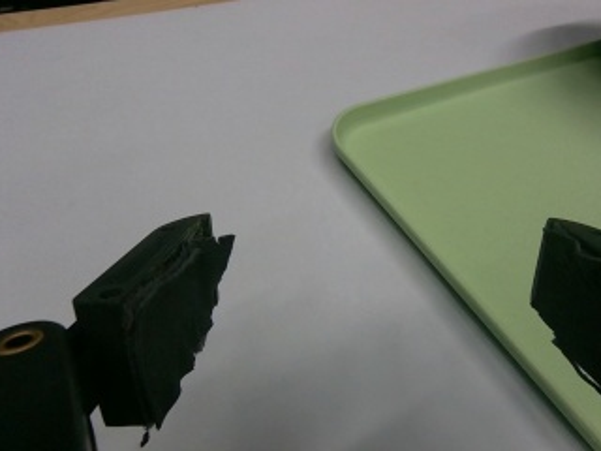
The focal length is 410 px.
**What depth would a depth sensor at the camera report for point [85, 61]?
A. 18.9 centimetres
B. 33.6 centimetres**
B

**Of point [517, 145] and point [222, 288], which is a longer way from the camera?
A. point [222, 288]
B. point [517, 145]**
B

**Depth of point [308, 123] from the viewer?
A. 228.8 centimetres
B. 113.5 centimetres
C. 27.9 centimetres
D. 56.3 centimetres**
C

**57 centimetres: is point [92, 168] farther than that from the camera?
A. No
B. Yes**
A

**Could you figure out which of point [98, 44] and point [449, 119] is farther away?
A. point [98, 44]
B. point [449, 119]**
A

